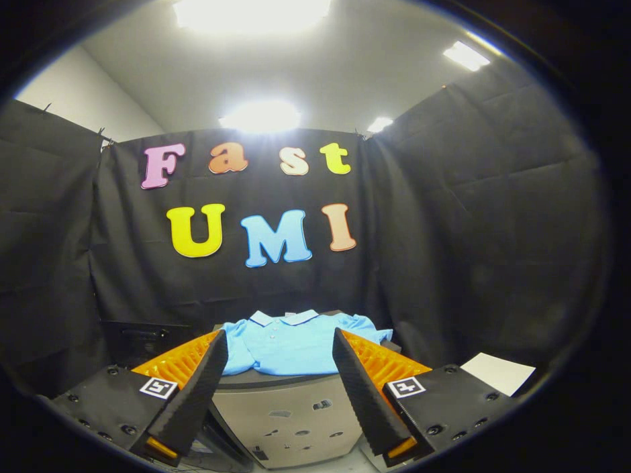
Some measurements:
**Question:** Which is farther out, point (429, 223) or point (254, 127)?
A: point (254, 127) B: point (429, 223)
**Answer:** A

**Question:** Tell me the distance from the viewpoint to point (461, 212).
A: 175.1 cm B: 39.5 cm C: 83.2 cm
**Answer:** C

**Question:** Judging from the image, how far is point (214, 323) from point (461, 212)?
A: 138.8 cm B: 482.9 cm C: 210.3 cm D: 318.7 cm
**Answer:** A

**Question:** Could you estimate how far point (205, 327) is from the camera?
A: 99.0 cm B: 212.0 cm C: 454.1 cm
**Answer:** A

